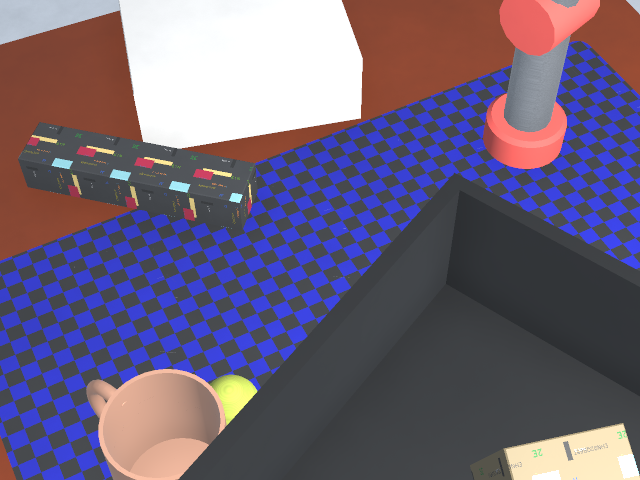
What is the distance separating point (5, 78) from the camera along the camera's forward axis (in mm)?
1012

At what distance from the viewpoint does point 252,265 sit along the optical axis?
87.2cm

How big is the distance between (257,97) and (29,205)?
21.9 cm

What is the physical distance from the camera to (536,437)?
0.770 m

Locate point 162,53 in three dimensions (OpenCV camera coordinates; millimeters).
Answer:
(-138, -163, 920)

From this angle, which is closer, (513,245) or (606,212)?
(513,245)

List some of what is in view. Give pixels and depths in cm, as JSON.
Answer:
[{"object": "mug", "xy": [155, 423], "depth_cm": 74.6}]

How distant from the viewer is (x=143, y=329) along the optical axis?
32.84 inches

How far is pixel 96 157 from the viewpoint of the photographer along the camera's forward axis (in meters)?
0.895

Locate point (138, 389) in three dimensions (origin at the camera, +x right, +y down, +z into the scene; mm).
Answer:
(-121, 100, 703)

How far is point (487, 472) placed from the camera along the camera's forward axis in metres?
0.599

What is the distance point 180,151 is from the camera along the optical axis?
89.9 centimetres

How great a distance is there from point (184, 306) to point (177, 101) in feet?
0.601

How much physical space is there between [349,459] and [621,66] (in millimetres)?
493

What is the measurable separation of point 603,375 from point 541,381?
0.048 metres

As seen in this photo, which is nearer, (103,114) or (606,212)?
(606,212)

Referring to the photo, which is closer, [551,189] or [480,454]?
[480,454]

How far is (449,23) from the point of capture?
3.461ft
